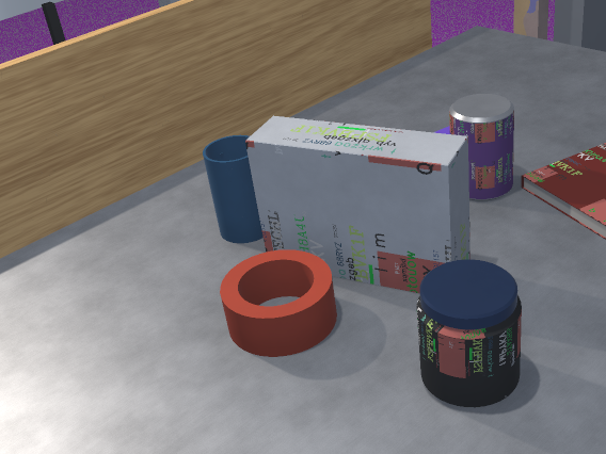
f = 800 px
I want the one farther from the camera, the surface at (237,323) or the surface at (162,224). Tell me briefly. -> The surface at (162,224), by depth.
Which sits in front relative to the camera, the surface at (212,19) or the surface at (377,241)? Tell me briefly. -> Should be the surface at (377,241).
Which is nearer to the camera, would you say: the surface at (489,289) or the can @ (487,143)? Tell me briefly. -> Closer: the surface at (489,289)
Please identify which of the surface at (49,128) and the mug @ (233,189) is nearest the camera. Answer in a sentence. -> The mug @ (233,189) is the nearer one.
